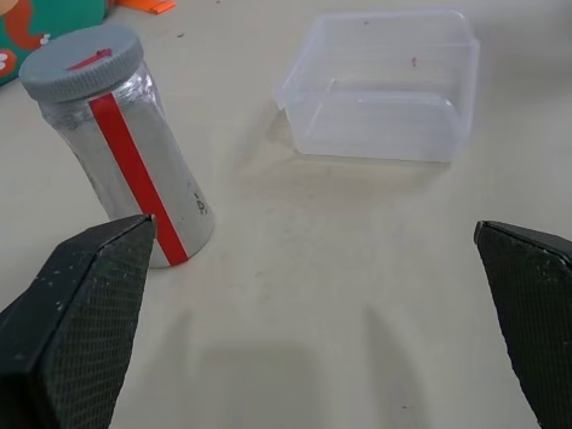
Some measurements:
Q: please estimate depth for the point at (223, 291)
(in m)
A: 0.222 m
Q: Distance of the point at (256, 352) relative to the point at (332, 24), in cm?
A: 22.2 cm
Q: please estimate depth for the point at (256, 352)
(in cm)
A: 19.5 cm
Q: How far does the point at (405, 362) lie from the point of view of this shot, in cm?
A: 17.7 cm
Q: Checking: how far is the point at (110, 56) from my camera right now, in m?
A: 0.179 m
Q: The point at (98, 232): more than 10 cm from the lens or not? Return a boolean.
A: false
